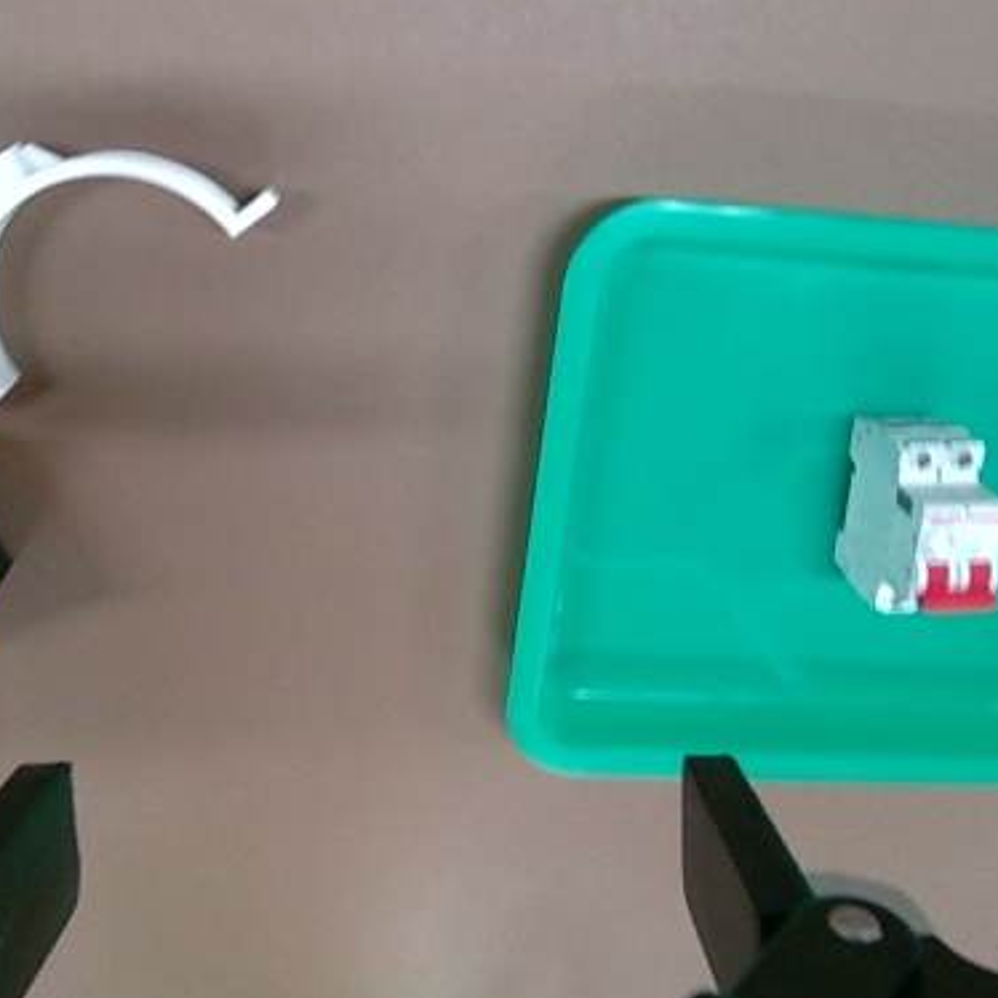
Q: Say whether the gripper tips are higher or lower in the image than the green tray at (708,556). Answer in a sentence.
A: The gripper tips are lower in the image.
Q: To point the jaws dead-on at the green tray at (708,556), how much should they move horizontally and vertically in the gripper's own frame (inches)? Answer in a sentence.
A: Aligning the claw with the green tray at (708,556) in gripper coordinates takes 5.2 inches to the right and 1.8 inches down.
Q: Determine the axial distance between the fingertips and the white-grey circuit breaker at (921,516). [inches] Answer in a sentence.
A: Depth-wise, along the approach, the white-grey circuit breaker at (921,516) lies in front of the fingers by 9.2 inches.
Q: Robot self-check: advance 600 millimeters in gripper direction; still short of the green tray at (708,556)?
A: no
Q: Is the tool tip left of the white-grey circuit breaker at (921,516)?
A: yes
